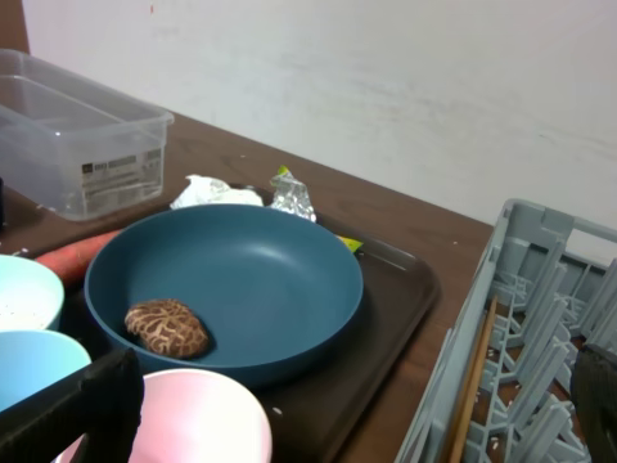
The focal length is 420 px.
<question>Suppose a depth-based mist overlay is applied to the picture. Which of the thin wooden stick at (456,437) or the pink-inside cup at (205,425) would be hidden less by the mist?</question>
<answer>the pink-inside cup</answer>
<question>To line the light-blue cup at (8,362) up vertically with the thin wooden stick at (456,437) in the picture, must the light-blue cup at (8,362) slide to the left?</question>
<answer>no</answer>
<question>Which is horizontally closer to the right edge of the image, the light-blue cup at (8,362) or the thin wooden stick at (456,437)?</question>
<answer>the thin wooden stick</answer>
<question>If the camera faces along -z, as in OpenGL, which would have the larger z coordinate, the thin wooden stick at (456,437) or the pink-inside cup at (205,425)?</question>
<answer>the pink-inside cup</answer>
